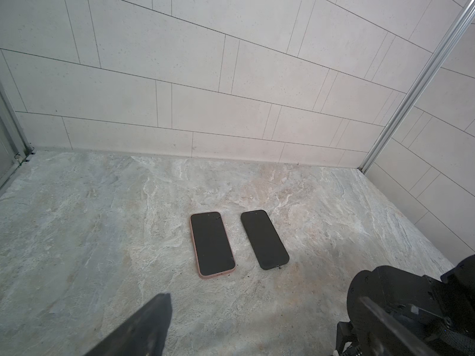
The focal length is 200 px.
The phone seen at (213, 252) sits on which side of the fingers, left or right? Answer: left
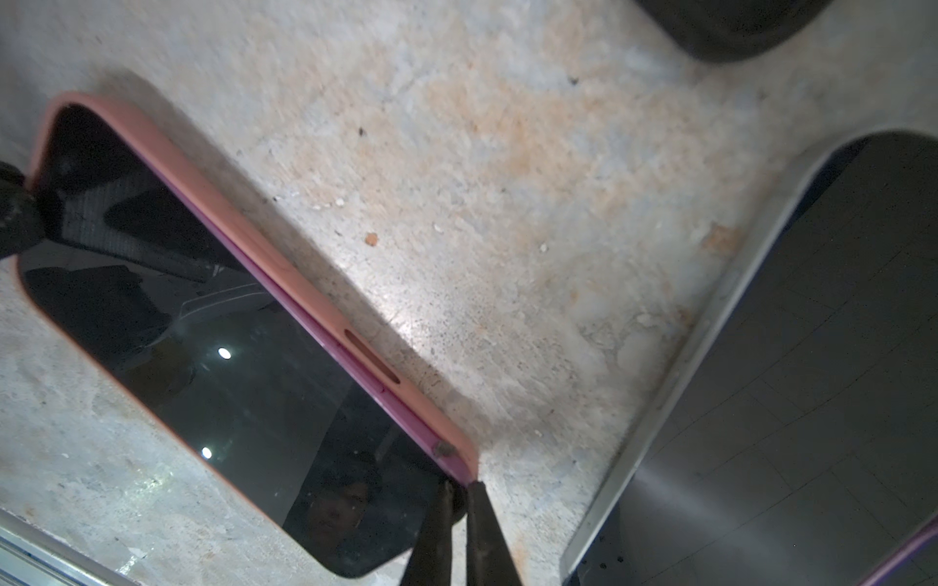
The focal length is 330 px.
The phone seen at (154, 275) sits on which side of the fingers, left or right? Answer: left
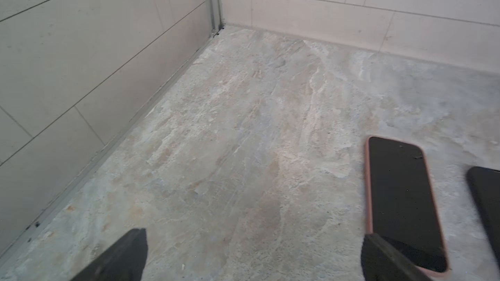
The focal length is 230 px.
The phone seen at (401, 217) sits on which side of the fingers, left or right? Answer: right
